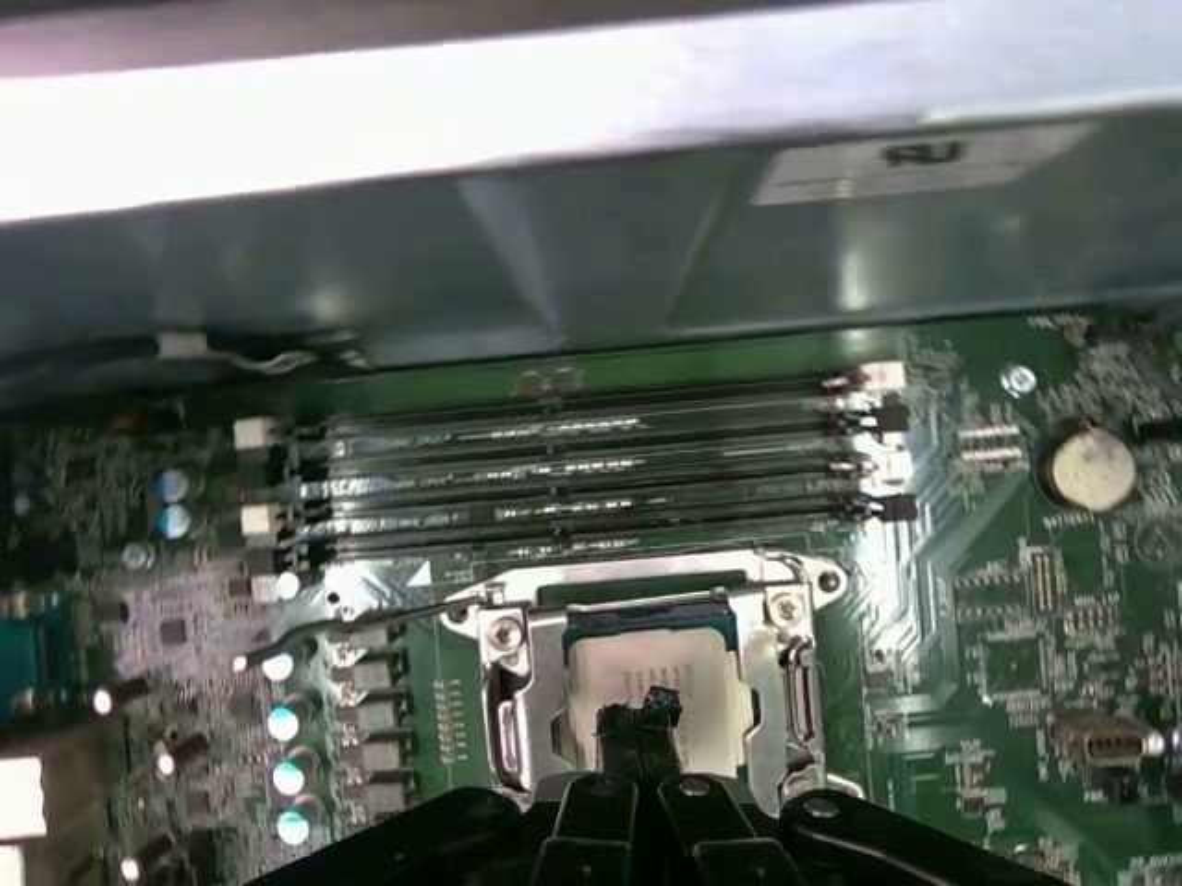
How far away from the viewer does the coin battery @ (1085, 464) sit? ~17.9 centimetres
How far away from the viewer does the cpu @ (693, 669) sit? ~17.9 centimetres
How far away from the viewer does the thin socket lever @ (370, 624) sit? ~18.3 centimetres
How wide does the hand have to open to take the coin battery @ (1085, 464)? ~2.3 centimetres
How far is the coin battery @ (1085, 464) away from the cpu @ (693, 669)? ~10.9 centimetres
